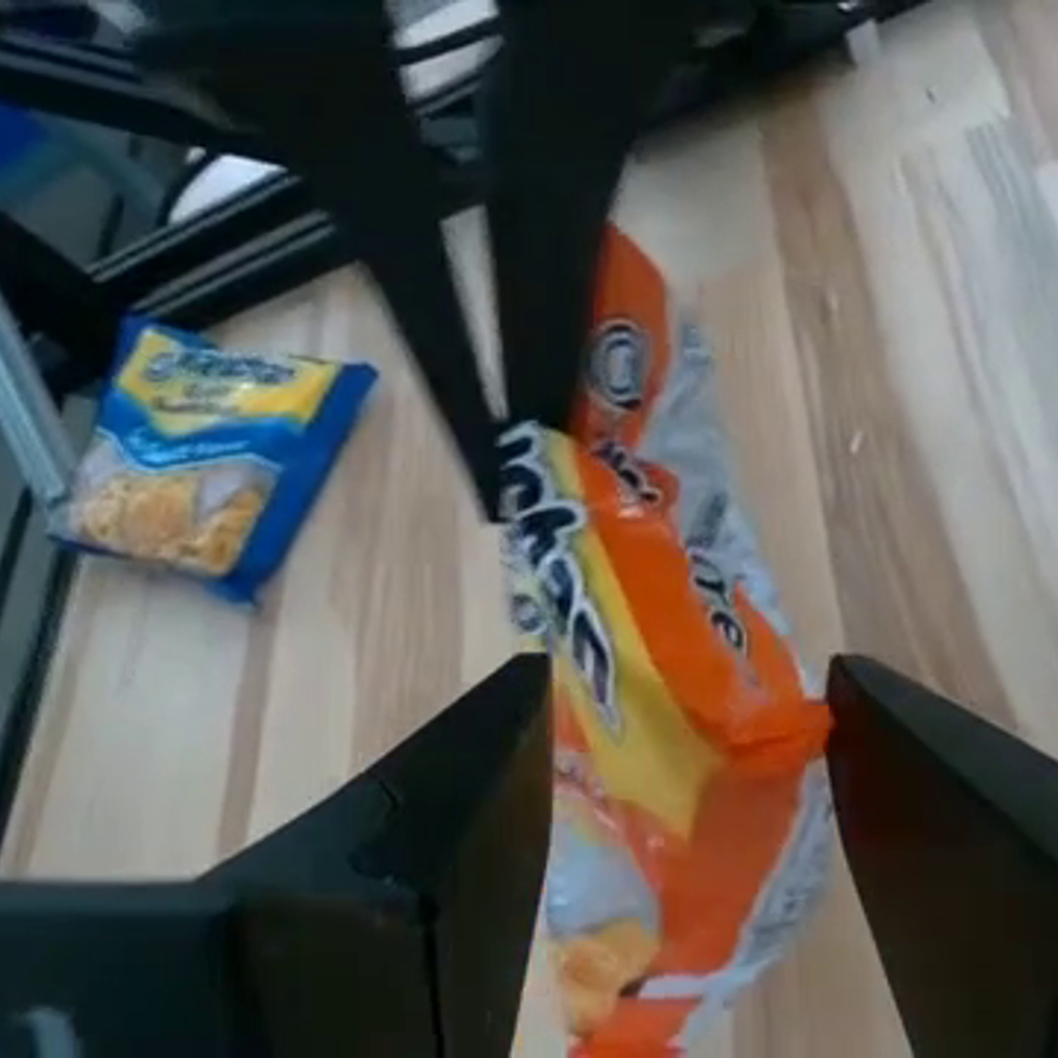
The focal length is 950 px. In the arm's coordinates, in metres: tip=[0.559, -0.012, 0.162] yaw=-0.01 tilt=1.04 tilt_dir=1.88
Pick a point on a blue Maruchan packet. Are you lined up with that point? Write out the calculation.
Blue Maruchan packet: at (224, 424)
Spot straight below the gripper: (724, 721)
Error right in the picture ≈ -0.248 m
Error up in the picture ≈ 0.218 m
Picture right, in the arm's axes = (cos(yaw), sin(yaw)) = (cos(-0.01), sin(-0.01)) = (1.000, -0.010)
Picture up, in the arm's axes = (-sin(yaw), cos(yaw)) = (0.010, 1.000)
Move = error right × picture right + error up × picture up = -0.248 × (1.000, -0.010) + 0.218 × (0.010, 1.000) = (-0.246, 0.220) m
New position = tip + move = (0.559, -0.012) + (-0.246, 0.220) = (0.313, 0.208) m
Distance to move = √((-0.246)² + 0.220²) = 0.330 m
Lined up (within 0.02 m)? 0.330 ≥ 0.02, so no
